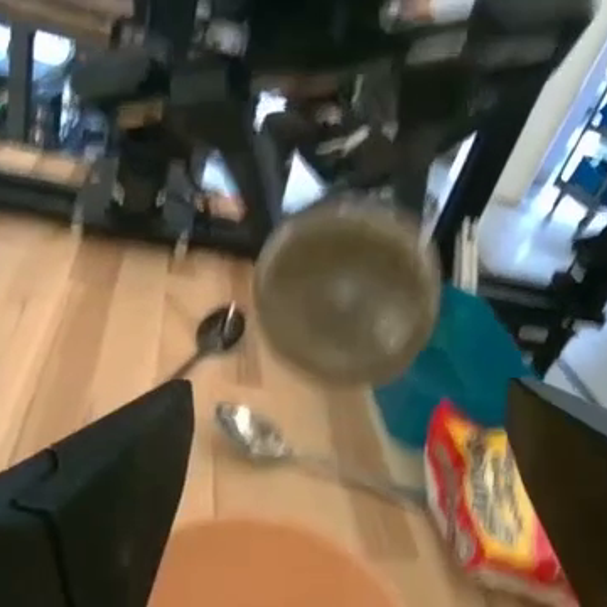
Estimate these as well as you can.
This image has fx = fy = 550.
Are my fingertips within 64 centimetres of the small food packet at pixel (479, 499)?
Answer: yep
